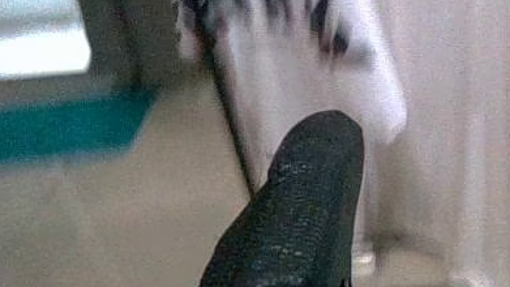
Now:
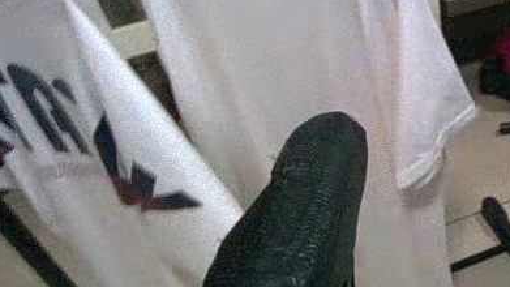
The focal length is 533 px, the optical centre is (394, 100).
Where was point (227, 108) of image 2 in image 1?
[383, 30]
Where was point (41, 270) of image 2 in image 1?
[231, 119]
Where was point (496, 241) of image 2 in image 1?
out of view
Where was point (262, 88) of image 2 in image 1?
[416, 15]
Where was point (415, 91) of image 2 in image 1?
out of view
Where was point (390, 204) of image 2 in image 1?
[496, 123]
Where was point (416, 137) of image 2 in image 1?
out of view
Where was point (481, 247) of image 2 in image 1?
out of view
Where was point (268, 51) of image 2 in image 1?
out of view
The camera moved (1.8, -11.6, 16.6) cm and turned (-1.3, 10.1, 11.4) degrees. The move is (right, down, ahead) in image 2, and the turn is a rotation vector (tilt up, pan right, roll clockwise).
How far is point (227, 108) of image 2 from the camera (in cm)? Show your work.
In image 1: (383, 30)
Lens distortion: small
With the camera's turn undone = (383, 30) rotated by (1.3, -10.1, -11.4) degrees = (273, 29)
Parallax in y = 29 − 108 = -79 px
Pixels from centre = 29 − 100 = -71 px
Depth = (focal length × move down − pixels from centre × move ahead) ÷ parallax = (533 × (-11.6) − (-71) × 16.6) ÷ (-79) = (-6182.8 − (-1178.6)) ÷ (-79) = -5004.2 ÷ (-79) = 63.3 cm
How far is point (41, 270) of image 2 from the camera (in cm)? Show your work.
In image 1: (231, 119)
Lens distortion: small
With the camera's turn undone = (231, 119) rotated by (1.3, -10.1, -11.4) degrees = (129, 152)
Parallax in y = 152 − 270 = -118 px
Pixels from centre = 152 − 100 = 52 px
Depth = (focal length × move down − pixels from centre × move ahead) ÷ parallax = (533 × (-11.6) − 52 × 16.6) ÷ (-118) = (-6182.8 − 863.2) ÷ (-118) = -7046 ÷ (-118) = 59.7 cm
